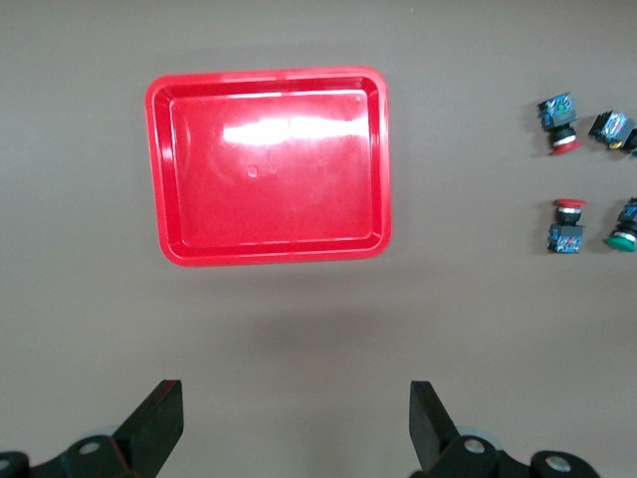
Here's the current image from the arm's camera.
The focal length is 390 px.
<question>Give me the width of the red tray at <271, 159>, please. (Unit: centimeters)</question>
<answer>32.7 cm</answer>
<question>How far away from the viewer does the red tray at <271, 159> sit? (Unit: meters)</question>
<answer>0.559 m</answer>
